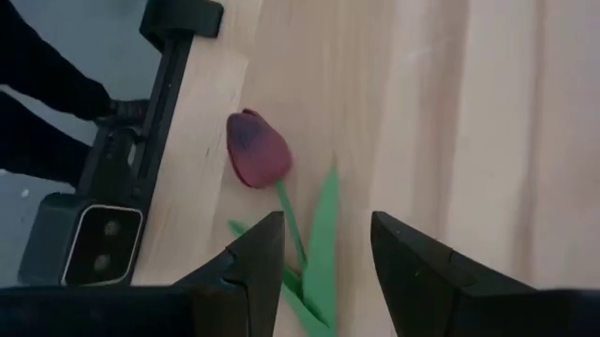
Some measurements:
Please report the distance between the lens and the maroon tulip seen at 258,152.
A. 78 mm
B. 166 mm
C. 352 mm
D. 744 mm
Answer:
B. 166 mm
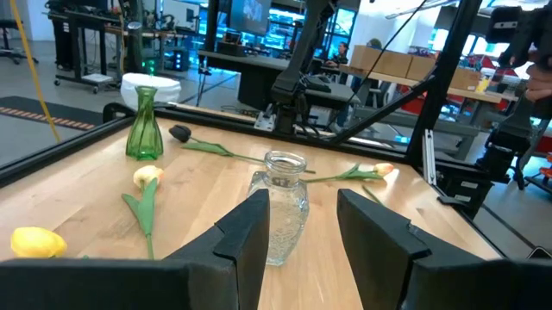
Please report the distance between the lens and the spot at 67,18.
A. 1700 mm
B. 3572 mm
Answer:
B. 3572 mm
